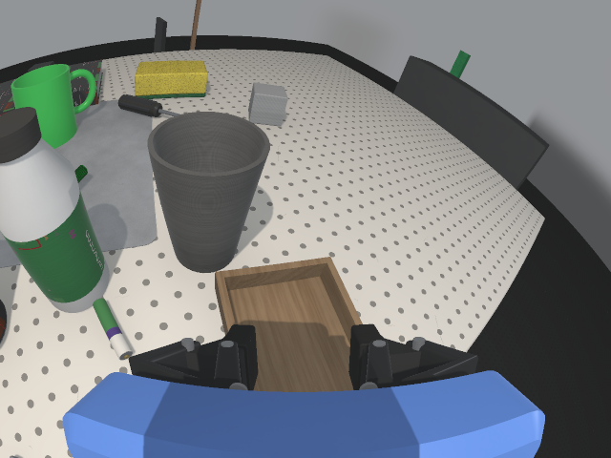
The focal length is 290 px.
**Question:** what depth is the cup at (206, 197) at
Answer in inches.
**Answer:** Roughly 5.7 inches.

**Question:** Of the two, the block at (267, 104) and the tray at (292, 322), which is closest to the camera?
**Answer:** The tray.

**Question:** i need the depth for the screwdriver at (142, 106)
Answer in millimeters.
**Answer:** It's about 320 millimeters away.

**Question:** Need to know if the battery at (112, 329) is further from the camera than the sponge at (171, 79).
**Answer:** No.

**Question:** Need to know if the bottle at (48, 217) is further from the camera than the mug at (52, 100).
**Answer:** No.

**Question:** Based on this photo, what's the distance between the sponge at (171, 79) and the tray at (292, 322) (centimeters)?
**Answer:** They're about 37.8 centimeters apart.

